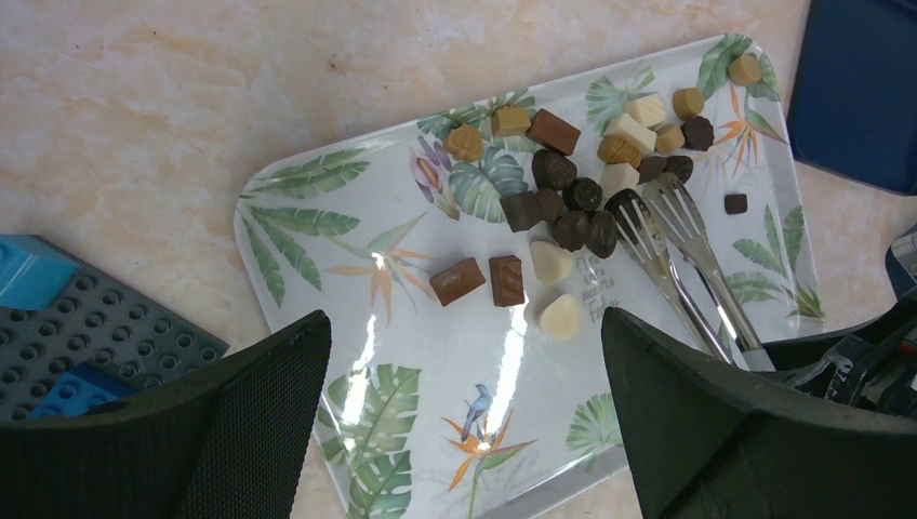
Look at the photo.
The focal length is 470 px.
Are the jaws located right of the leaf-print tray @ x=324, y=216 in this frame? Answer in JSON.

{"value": true}

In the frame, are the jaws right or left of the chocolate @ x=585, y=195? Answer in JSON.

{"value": "left"}

